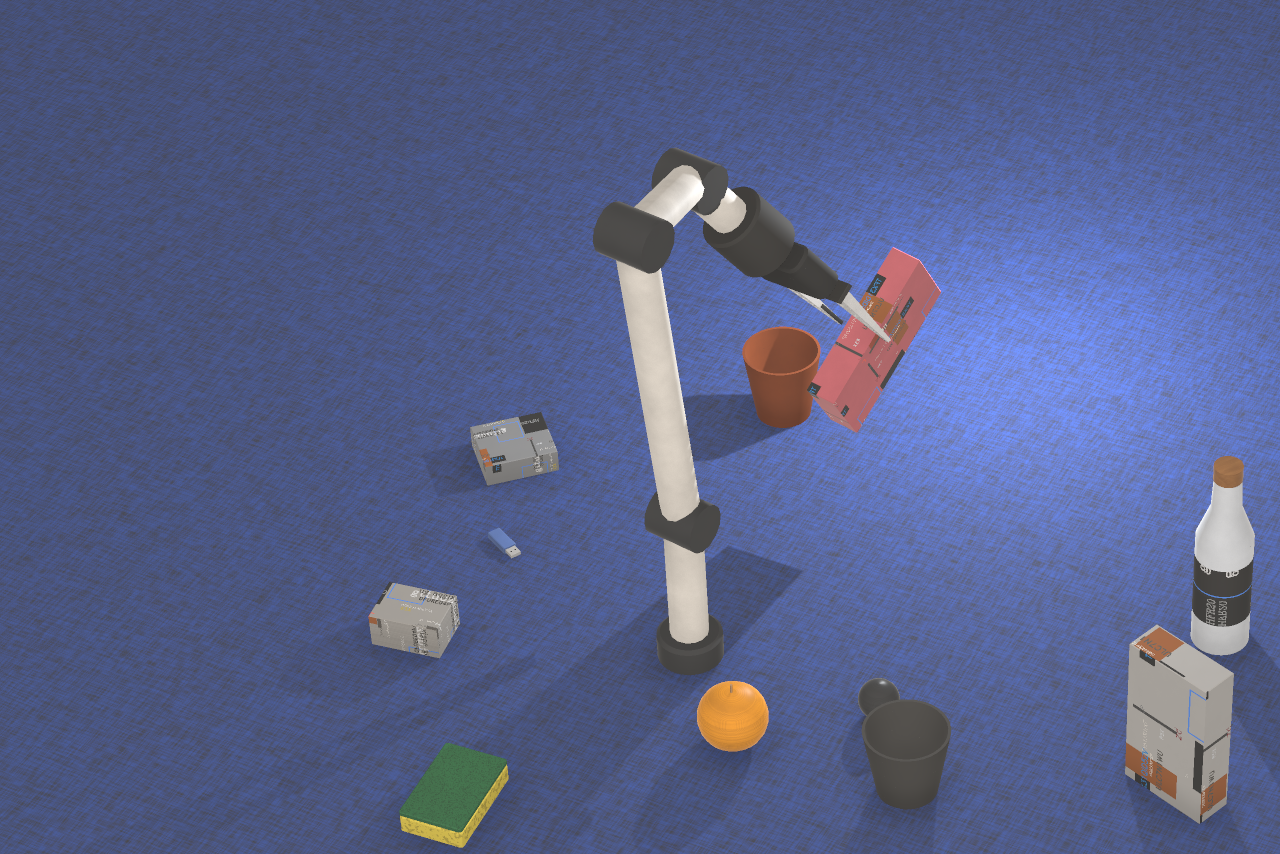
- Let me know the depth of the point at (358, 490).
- 14.2ft
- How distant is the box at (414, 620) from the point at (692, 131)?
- 3.2ft
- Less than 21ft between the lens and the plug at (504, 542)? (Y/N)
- Y
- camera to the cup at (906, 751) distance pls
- 12.9ft
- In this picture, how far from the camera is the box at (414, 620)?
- 13.4ft
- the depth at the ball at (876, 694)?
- 13.0ft
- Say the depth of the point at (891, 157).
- 15.6ft
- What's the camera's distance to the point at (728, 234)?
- 13.0ft
